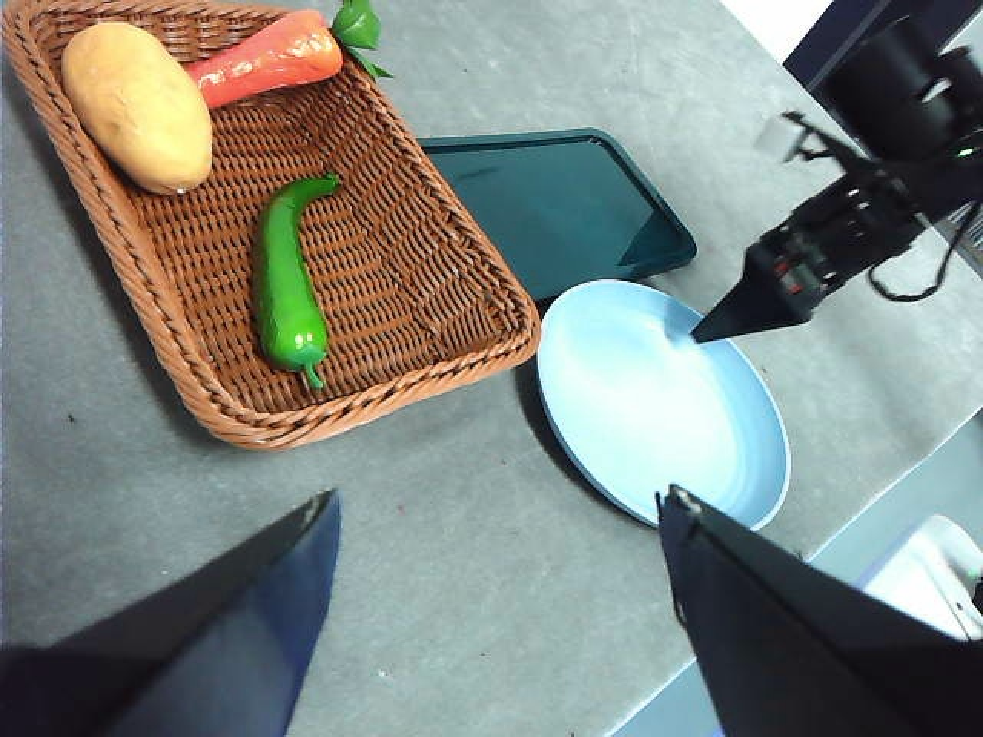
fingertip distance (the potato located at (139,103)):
32.0 cm
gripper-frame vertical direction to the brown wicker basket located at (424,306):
down
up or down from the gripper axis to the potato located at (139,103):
up
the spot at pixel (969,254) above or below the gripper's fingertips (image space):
above
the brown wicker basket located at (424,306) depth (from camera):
42.7 cm
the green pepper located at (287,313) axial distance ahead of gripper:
22.2 cm
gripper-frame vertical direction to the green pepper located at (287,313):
down
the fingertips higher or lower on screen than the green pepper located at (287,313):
lower
